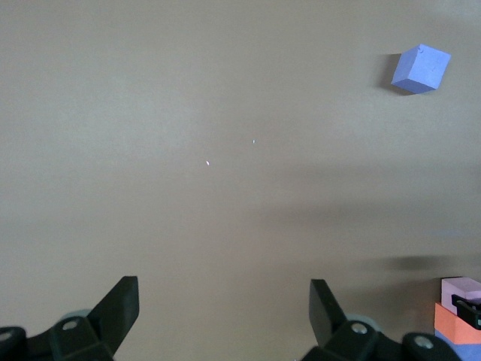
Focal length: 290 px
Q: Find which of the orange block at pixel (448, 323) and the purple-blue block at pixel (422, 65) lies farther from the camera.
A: The orange block.
